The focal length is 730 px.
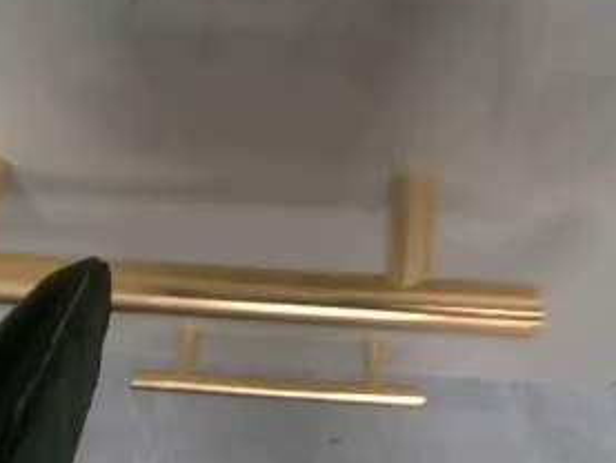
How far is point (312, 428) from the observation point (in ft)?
1.749

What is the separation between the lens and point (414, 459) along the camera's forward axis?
20.56 inches

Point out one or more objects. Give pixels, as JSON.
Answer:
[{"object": "bottom drawer handle", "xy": [276, 388]}]

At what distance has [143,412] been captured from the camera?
544 mm

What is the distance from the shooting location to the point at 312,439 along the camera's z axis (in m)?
0.530

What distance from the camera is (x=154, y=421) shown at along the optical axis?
0.541m

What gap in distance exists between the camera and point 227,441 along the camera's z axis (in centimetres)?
53.3

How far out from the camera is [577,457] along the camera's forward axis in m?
0.518

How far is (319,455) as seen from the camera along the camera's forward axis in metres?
0.527
